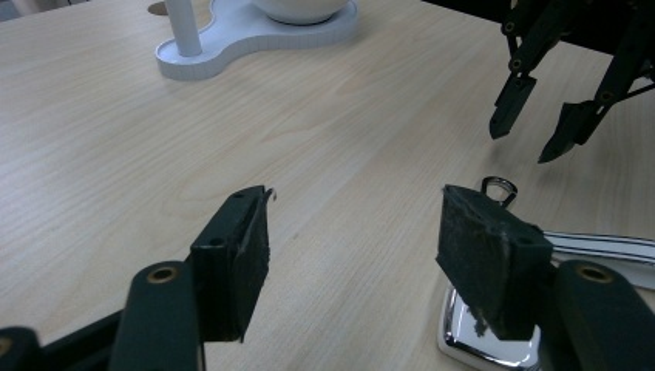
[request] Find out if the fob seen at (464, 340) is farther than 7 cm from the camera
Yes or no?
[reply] yes
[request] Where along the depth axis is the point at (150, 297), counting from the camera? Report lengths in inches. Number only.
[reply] 2.4
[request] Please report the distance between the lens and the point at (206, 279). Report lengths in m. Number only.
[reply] 0.070
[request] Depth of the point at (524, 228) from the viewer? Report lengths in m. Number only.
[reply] 0.075
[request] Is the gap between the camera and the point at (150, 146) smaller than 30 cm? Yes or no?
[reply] yes
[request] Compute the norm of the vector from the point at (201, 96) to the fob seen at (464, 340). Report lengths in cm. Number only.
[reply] 25.0
